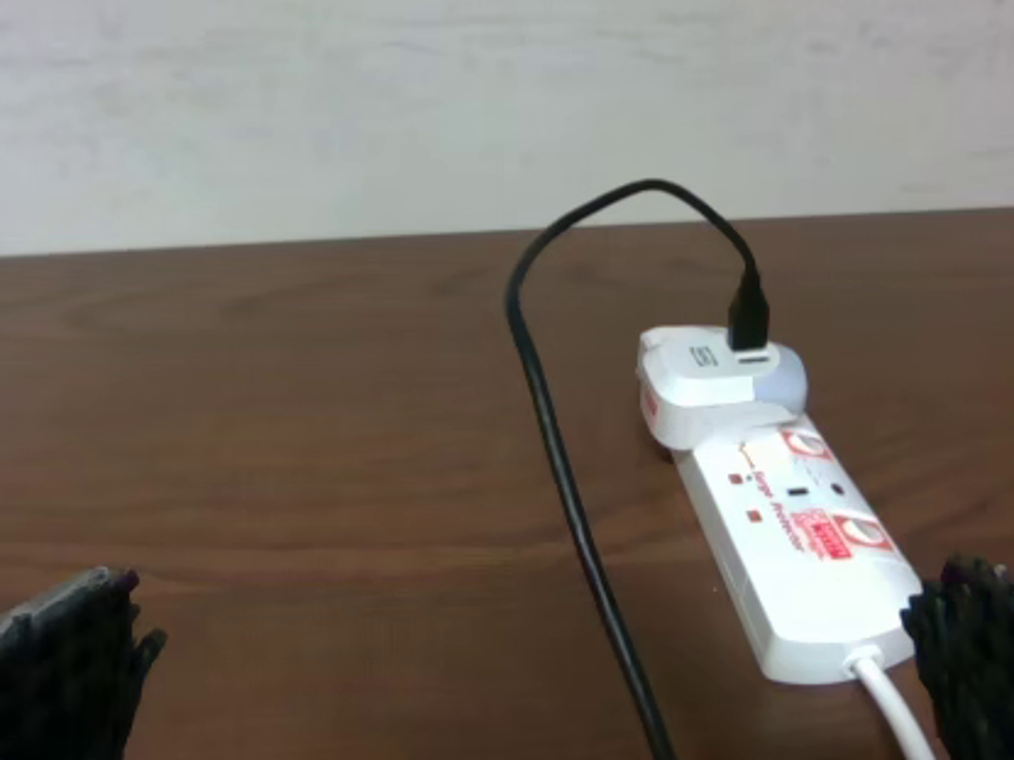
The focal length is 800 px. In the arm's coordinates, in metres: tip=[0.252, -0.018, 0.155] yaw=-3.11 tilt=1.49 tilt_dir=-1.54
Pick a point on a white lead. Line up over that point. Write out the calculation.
White lead: pixel (907, 724)
Going straight down, the gripper lands: below the picture
Offset right in the picture ≈ 0.118 m
Offset up in the picture ≈ 0.094 m
Picture right, in the arm's axes = (cos(yaw), sin(yaw)) = (cos(-3.11), sin(-3.11)) = (-1.000, -0.032)
Picture up, in the arm's axes = (-sin(yaw), cos(yaw)) = (0.032, -1.000)
Move = offset right × picture right + offset up × picture up = 0.118 × (-1.000, -0.032) + 0.094 × (0.032, -1.000) = (-0.115, -0.098) m
Target = tip + move = (0.252, -0.018) + (-0.115, -0.098) = (0.137, -0.116) m
Distance to move = √((-0.115)² + (-0.098)²) = 0.151 m
Already lined up (within 0.02 m)? 0.151 ≥ 0.02, so no
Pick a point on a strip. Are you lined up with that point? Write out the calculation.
Strip: pixel (792, 536)
Going straight down, the gripper lands: below the picture
Offset right in the picture ≈ 0.099 m
Offset up in the picture ≈ 0.162 m
Picture right, in the arm's axes = (cos(yaw), sin(yaw)) = (cos(-3.11), sin(-3.11)) = (-1.000, -0.032)
Picture up, in the arm's axes = (-sin(yaw), cos(yaw)) = (0.032, -1.000)
Move = offset right × picture right + offset up × picture up = 0.099 × (-1.000, -0.032) + 0.162 × (0.032, -1.000) = (-0.094, -0.165) m
Target = tip + move = (0.252, -0.018) + (-0.094, -0.165) = (0.158, -0.183) m
Distance to move = √((-0.094)² + (-0.165)²) = 0.190 m
Lined up (within 0.02 m)? 0.190 ≥ 0.02, so no
